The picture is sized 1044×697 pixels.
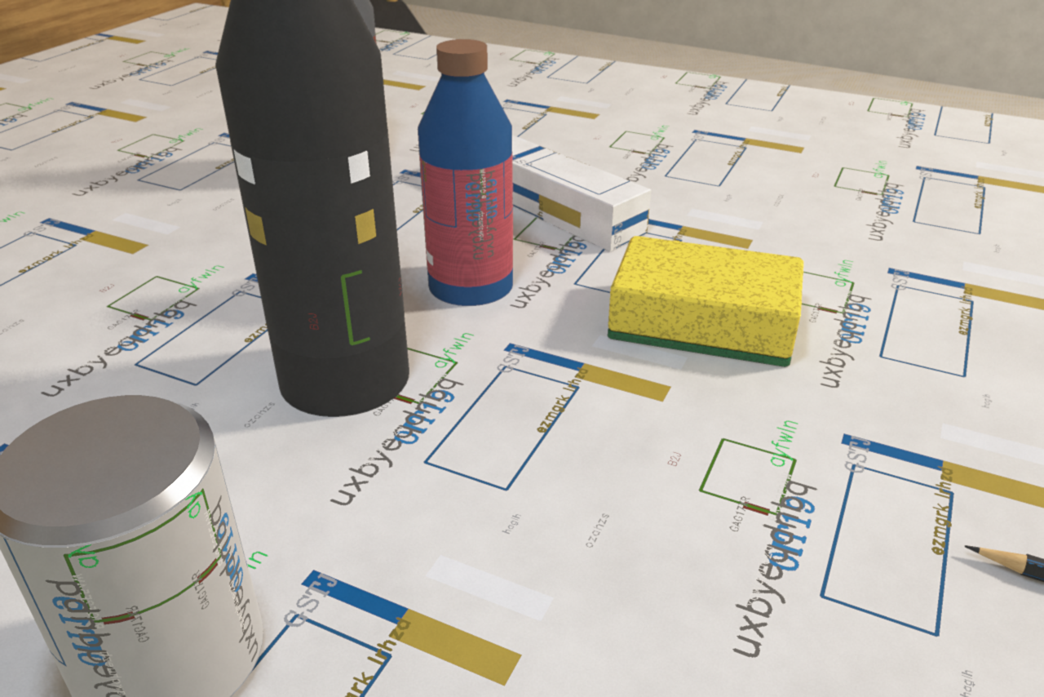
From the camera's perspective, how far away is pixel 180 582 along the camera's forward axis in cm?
29.7

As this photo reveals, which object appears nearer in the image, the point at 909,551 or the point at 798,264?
the point at 909,551

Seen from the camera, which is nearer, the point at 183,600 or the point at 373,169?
the point at 183,600

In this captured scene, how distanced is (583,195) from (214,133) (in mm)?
402

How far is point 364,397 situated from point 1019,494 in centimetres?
34.1

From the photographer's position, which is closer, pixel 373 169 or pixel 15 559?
pixel 15 559

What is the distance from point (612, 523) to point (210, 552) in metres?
0.19

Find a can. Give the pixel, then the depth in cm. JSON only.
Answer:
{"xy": [130, 550], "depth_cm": 27.8}

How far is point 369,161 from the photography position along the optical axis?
42.0 centimetres

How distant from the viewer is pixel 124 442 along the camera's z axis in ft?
0.99

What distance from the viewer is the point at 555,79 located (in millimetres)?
970

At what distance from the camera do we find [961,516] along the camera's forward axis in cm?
42.5

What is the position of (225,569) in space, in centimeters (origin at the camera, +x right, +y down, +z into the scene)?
(-10.7, 8.0, 31.7)

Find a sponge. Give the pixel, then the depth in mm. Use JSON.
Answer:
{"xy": [707, 300], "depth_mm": 516}

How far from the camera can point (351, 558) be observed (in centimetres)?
40.3

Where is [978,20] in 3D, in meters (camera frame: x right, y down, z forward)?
(1.500, -1.076, 2.887)

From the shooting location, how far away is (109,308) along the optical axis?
1.901 feet

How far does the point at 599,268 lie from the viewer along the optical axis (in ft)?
2.04

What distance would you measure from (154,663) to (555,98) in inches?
28.93
